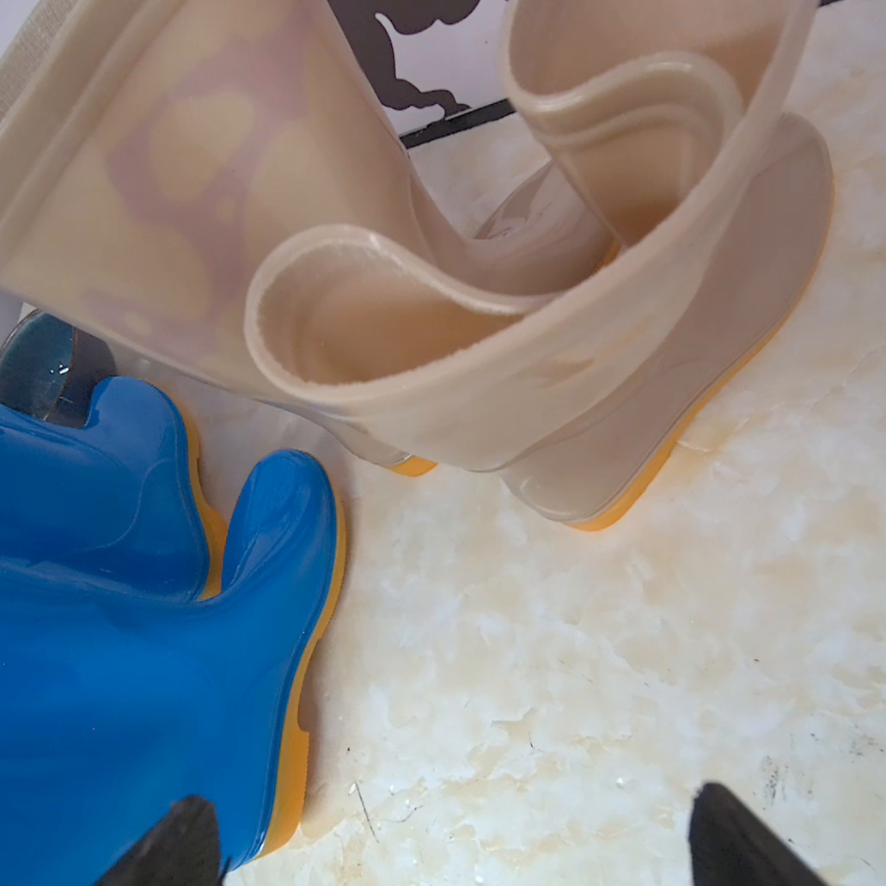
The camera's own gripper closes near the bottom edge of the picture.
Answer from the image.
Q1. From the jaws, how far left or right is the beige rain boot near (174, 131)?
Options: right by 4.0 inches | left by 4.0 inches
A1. left by 4.0 inches

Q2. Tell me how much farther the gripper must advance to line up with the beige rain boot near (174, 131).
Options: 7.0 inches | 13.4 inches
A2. 7.0 inches

